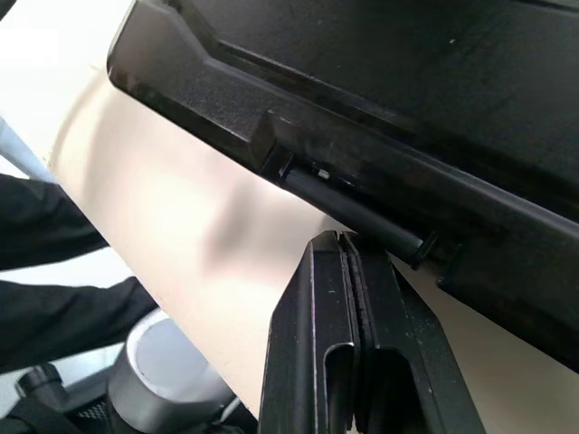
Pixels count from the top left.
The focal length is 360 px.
Is the spot at (x=339, y=61) farther from the camera than the spot at (x=126, y=377)?
no
Please tell me the depth of the spot at (x=294, y=33) as seen from the camera. (in centimetres) Answer in a sentence.
Seen from the camera, the spot at (x=294, y=33) lies at a depth of 7.7 centimeters.
The spot at (x=121, y=48) is it farther from camera than the spot at (x=469, y=209)?
yes
Camera-to-spot at (x=225, y=152) range? (in centimetres) Answer in a sentence.
The camera sees the spot at (x=225, y=152) at a depth of 9.2 centimeters.
Estimate depth: the spot at (x=349, y=192). (in centimetres) Answer in a sentence.
The distance between the camera and the spot at (x=349, y=192) comes out to 7.8 centimeters.
